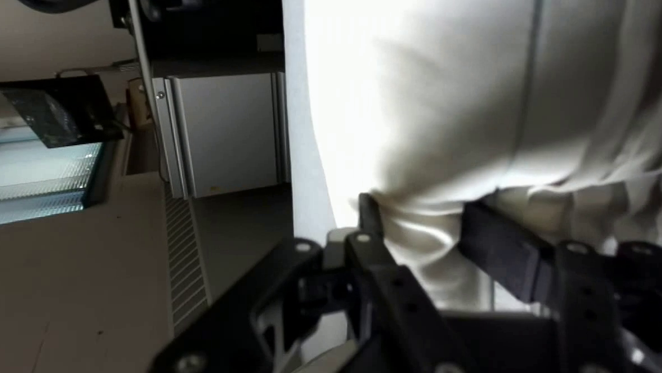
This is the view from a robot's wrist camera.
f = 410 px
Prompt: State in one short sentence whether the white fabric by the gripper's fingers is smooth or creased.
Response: The white fabric is creased by the gripper's fingers.

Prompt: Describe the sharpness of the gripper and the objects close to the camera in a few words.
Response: Somewhat blurry and soft

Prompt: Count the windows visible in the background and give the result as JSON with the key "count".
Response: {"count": 1}

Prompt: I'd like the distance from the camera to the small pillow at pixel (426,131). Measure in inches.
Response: 5.4

